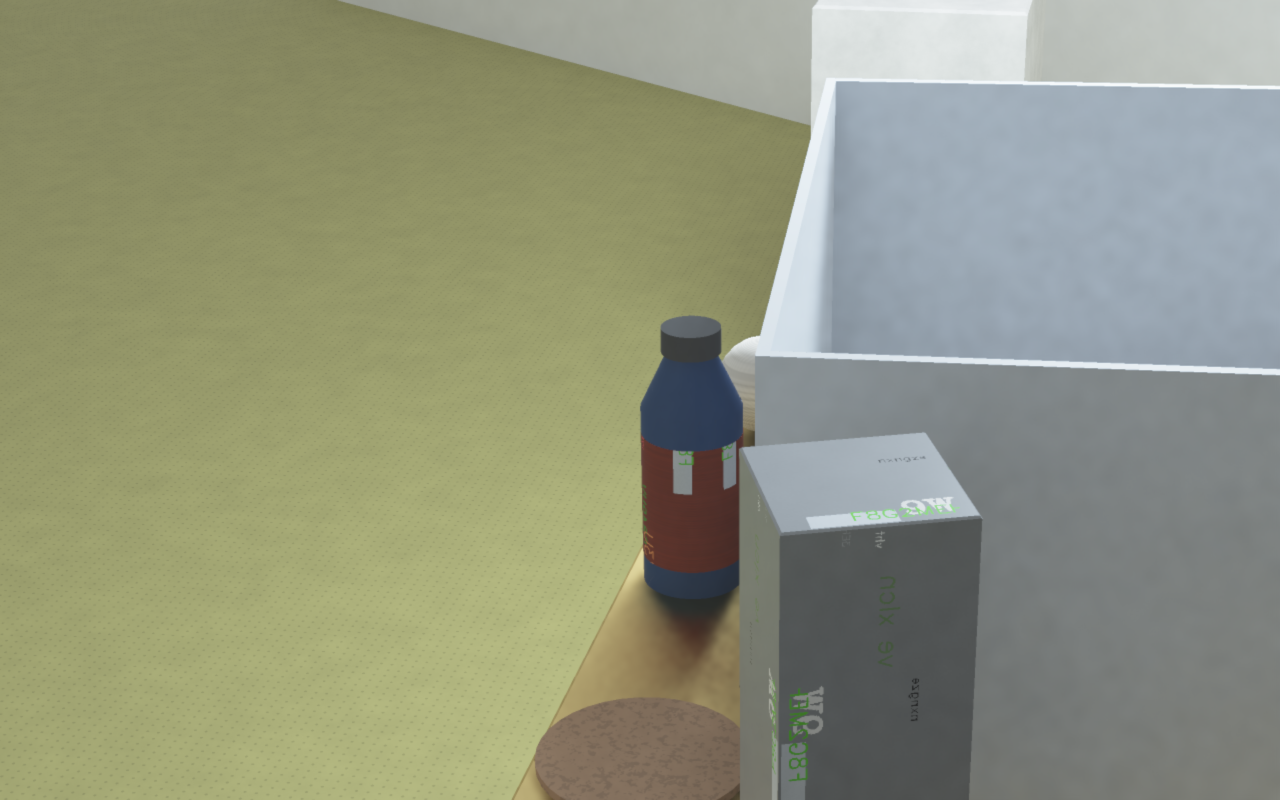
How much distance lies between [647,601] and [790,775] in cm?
37.7

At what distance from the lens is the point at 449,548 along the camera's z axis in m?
2.860

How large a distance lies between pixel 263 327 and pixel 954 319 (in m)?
2.541

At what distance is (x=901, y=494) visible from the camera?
704 mm

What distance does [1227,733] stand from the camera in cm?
84.1

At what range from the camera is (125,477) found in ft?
10.118

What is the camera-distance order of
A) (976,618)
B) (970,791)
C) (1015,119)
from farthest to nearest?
(1015,119)
(970,791)
(976,618)

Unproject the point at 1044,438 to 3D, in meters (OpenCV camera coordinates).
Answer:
(0.151, 0.014, 0.803)

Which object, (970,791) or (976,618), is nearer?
(976,618)

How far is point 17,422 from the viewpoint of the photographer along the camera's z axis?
3272mm

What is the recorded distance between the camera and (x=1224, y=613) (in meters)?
0.821

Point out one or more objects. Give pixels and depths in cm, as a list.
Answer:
- bottle [691, 465]: 106.1 cm

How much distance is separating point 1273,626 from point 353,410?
2560 mm

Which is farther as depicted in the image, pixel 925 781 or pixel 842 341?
pixel 842 341

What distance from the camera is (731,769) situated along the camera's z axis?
3.085 feet

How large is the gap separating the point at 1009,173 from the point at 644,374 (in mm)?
2235

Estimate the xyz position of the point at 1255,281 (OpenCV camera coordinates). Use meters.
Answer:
(0.335, -0.065, 1.174)

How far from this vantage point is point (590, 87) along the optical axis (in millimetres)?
4978
